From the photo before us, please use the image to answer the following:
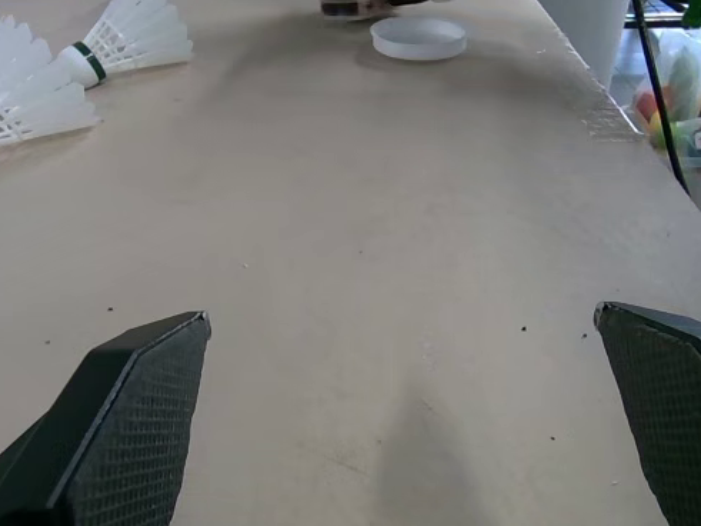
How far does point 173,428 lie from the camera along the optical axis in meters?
0.084

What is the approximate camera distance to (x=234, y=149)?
28.7 centimetres

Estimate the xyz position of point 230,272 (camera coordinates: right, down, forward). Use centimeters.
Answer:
(-4.4, 0.4, 20.8)

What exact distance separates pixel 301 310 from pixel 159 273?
0.191 ft

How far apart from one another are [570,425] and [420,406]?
4.1cm

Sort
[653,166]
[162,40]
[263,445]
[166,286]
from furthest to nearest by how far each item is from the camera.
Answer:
[162,40], [653,166], [166,286], [263,445]

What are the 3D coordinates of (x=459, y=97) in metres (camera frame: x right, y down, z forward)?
(0.064, -0.097, 0.331)

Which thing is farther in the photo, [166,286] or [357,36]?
[357,36]

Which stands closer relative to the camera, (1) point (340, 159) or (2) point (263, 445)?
(2) point (263, 445)

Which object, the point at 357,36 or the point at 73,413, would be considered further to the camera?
the point at 357,36

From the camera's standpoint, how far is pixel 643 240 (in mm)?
215

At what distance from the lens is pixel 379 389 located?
0.162m

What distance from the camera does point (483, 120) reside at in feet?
1.005

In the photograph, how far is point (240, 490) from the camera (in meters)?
0.138

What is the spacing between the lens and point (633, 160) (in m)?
0.265

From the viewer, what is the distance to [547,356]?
169 mm

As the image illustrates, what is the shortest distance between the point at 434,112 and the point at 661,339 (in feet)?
0.840

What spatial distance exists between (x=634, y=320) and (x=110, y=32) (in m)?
0.360

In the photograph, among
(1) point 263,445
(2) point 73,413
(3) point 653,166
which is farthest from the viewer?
(3) point 653,166

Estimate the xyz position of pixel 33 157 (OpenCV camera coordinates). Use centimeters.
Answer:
(-16.0, -5.3, 28.9)

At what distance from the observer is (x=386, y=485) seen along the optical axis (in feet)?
0.452

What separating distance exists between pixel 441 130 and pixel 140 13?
0.695 feet
